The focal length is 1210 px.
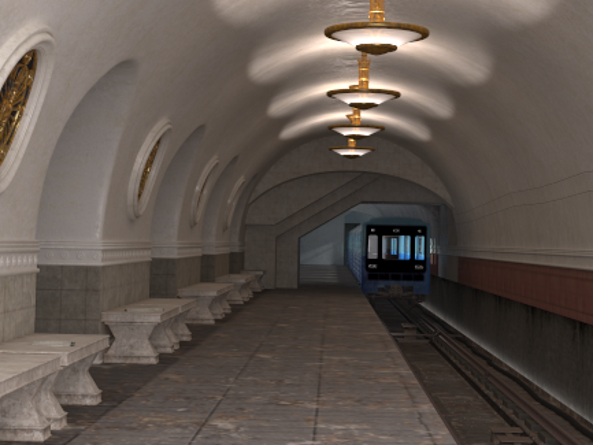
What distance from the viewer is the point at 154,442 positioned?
24.8 ft

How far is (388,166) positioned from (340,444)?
2331 cm

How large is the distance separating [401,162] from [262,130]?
28.0ft

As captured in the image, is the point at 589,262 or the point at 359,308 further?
the point at 359,308

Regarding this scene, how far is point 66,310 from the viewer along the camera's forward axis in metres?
12.3

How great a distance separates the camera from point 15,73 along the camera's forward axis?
7.82m

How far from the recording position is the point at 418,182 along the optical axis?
3070 cm

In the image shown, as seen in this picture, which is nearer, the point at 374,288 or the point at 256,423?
the point at 256,423

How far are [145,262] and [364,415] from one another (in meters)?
6.75

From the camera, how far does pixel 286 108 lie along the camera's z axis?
869 inches

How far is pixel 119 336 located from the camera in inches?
487

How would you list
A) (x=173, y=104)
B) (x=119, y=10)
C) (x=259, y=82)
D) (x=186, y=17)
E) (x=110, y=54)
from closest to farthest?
1. (x=119, y=10)
2. (x=110, y=54)
3. (x=186, y=17)
4. (x=173, y=104)
5. (x=259, y=82)

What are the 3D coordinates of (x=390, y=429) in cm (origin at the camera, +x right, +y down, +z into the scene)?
(64, 140, 833)

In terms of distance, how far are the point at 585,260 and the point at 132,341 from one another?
632 centimetres

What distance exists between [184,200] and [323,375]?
24.1 feet

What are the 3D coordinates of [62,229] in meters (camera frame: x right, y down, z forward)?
(-2.37, 0.07, 12.28)

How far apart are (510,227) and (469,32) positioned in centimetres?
832

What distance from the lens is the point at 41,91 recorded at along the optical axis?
838 cm

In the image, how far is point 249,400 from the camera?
9665 mm

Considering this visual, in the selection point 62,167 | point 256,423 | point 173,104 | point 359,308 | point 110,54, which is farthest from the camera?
point 359,308

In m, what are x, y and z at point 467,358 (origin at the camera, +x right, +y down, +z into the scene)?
(3.28, 2.59, 23.51)

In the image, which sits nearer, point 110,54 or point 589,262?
point 110,54

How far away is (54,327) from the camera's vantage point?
1226cm
